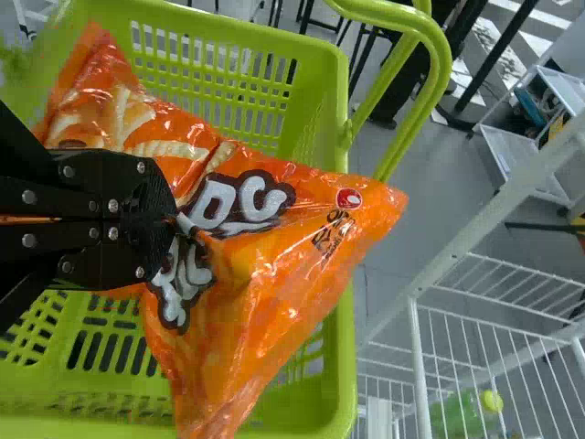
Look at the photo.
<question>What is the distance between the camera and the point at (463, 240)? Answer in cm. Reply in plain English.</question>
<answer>The camera sees the point at (463, 240) at a depth of 39.8 cm.</answer>
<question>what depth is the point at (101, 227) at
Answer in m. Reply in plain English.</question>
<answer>The distance from the camera to the point at (101, 227) is 0.124 m.</answer>
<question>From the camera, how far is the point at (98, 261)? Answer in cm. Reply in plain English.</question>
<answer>From the viewpoint of this photo, the point at (98, 261) is 12.5 cm away.</answer>
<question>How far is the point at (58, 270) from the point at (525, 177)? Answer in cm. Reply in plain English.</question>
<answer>The distance of the point at (58, 270) from the point at (525, 177) is about 36.6 cm.</answer>
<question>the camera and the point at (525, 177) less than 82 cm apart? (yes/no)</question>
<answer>yes</answer>
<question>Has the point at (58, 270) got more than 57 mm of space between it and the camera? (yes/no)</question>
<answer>yes</answer>
